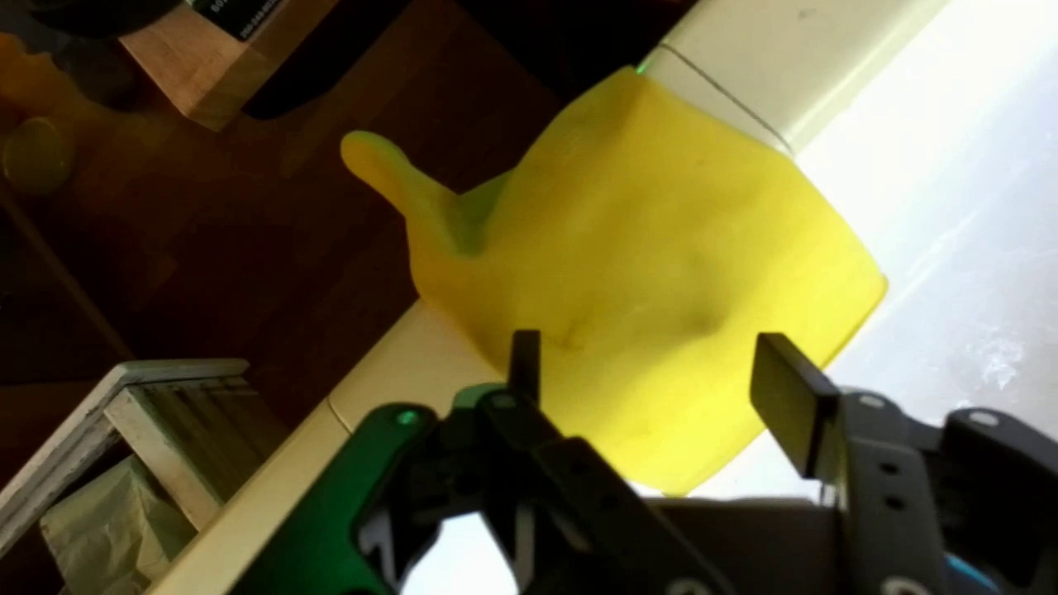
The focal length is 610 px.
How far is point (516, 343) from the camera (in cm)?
15.3
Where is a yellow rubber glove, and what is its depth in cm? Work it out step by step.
Pixel: (660, 249)
Endpoints: (485, 357), (711, 117)
Apparent size = √((711 − 485)² + (357 − 117)²) = 330 px
Physical size ≈ 9.5 cm
Depth = focal length × physical size ÷ apparent size = 610 × 9.5 ÷ 330 = 17.6 cm
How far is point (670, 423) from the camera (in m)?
0.198
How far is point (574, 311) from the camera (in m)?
0.177
